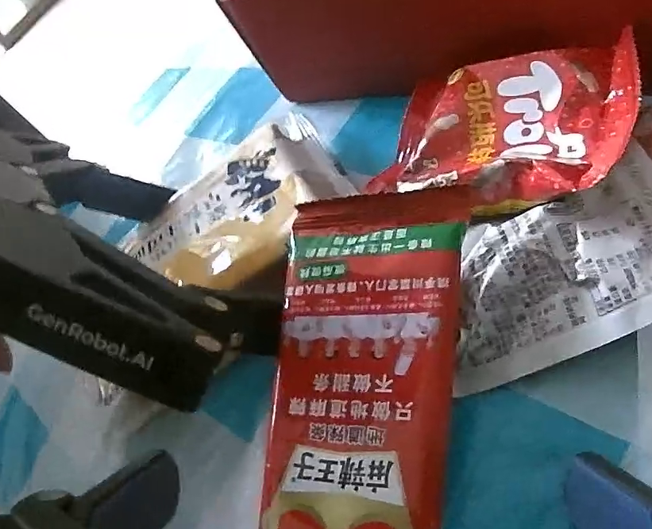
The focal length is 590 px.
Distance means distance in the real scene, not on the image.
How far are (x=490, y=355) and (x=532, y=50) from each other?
0.392ft

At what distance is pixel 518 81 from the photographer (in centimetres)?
19.6

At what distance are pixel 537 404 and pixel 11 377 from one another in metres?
0.279

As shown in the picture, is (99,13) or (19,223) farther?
(99,13)

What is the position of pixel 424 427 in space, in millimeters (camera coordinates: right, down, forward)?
(26, 44, 154)

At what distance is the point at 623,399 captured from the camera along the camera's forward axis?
147 millimetres

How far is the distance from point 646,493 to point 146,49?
142.8cm

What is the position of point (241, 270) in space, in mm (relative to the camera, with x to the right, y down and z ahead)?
(-31, 2, 216)

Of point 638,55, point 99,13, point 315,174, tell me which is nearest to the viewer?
point 638,55

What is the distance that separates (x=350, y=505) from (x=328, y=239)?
0.083 m

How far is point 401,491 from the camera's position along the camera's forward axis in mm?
150

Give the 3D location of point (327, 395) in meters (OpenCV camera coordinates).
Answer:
(0.000, 0.038, 0.170)

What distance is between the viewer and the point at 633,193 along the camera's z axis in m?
0.157

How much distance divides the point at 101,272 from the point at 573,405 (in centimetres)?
13.5

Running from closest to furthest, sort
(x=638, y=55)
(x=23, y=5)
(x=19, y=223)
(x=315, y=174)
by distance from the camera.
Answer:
1. (x=19, y=223)
2. (x=638, y=55)
3. (x=315, y=174)
4. (x=23, y=5)

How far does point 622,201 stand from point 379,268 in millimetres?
76

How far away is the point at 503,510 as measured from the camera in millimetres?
147

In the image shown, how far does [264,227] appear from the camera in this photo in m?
0.219

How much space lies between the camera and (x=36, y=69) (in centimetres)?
188.0

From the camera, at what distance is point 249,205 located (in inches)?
9.09

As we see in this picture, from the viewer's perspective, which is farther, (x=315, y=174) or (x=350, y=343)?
(x=315, y=174)

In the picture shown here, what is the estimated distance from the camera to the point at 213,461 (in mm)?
202

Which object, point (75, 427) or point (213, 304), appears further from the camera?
point (75, 427)
